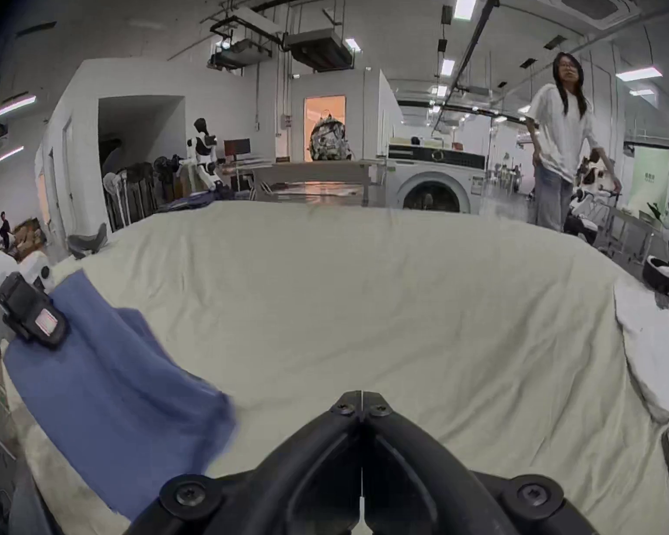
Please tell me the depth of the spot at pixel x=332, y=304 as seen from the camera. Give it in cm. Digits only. 35.5
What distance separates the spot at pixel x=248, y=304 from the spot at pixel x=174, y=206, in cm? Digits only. 97.2
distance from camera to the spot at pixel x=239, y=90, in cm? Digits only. 490.3
